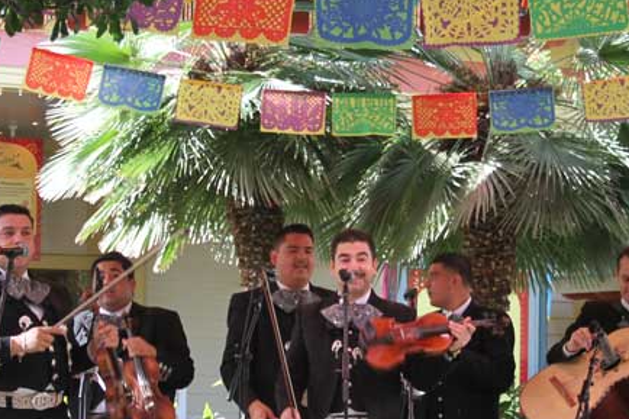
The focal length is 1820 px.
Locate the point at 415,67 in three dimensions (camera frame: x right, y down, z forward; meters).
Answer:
(0.68, -0.96, 12.23)

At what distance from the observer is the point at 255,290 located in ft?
28.2

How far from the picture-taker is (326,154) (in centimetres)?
1217

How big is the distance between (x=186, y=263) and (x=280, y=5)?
1448 cm

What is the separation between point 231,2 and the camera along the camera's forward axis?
1011cm

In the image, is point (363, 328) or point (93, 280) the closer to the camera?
point (363, 328)

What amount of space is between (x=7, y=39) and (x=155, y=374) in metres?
7.40

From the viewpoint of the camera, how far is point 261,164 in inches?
460

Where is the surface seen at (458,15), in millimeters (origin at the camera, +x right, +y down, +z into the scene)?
(802, -1081, 10113)

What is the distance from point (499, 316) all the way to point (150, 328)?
199cm

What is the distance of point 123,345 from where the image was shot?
9023 mm

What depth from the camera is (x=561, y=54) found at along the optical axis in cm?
1198

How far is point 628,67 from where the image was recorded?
39.8 feet

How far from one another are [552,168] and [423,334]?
4.09 m

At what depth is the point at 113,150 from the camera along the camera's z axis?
1195cm

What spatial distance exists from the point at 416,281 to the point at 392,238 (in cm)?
136

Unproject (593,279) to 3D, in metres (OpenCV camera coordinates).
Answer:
(1.96, 0.49, 12.75)

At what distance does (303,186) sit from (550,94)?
1.97m

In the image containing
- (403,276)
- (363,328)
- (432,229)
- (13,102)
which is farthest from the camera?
(13,102)

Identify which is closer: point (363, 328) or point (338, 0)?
point (363, 328)

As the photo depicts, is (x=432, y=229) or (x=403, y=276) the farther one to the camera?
(x=403, y=276)

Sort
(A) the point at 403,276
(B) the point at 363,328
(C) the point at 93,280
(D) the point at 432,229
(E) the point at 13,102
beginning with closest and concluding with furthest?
(B) the point at 363,328
(C) the point at 93,280
(D) the point at 432,229
(A) the point at 403,276
(E) the point at 13,102

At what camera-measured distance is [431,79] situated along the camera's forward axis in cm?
1222
